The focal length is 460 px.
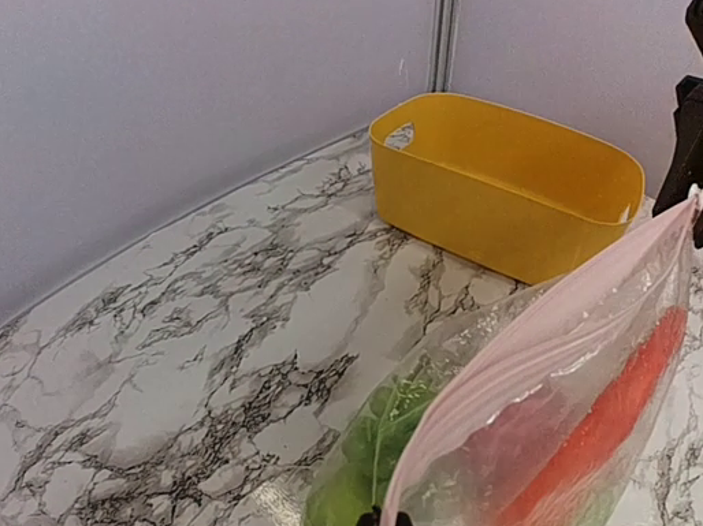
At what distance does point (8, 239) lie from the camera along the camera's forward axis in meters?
0.438

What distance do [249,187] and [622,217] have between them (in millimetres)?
492

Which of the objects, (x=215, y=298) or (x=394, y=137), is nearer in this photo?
(x=215, y=298)

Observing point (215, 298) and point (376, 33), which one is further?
point (376, 33)

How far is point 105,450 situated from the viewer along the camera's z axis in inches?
13.43

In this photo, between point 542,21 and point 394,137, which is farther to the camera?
point 542,21

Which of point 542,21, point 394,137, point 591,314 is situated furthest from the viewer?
point 542,21

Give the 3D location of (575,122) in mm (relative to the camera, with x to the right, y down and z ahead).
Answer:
(393, -257, 732)

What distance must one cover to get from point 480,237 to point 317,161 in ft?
1.026

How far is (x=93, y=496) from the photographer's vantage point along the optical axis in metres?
0.308

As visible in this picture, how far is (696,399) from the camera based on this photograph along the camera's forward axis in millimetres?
363

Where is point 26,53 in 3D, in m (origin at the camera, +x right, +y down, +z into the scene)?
(-0.339, -0.221, 0.368)

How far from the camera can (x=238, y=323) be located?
45.1 cm

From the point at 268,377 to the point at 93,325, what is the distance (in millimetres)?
215

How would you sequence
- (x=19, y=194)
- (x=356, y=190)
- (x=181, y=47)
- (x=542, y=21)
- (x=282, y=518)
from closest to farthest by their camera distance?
(x=282, y=518)
(x=19, y=194)
(x=181, y=47)
(x=356, y=190)
(x=542, y=21)

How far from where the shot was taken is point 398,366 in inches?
15.94

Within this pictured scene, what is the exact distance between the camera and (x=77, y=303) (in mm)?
472

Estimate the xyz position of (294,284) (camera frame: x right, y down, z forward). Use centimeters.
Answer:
(-6.1, 2.3, 49.1)

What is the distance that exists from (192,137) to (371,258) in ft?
0.950

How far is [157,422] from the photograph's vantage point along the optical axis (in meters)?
0.364

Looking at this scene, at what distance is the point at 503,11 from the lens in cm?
72.5

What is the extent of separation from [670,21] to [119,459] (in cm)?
89.0

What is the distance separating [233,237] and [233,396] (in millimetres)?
230
